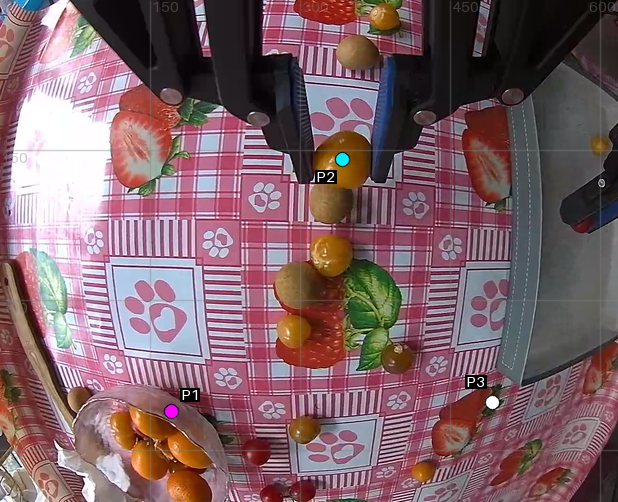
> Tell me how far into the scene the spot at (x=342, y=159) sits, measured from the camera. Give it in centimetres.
The spot at (x=342, y=159) appears at a camera distance of 10.9 cm.
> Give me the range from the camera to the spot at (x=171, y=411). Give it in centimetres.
The spot at (x=171, y=411) sits 15.2 cm from the camera.
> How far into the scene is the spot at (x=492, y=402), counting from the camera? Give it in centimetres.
Measured from the camera, the spot at (x=492, y=402) is 21.6 cm away.
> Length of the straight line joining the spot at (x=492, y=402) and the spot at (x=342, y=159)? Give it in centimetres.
The estimated distance from the spot at (x=342, y=159) to the spot at (x=492, y=402) is 26.7 cm.
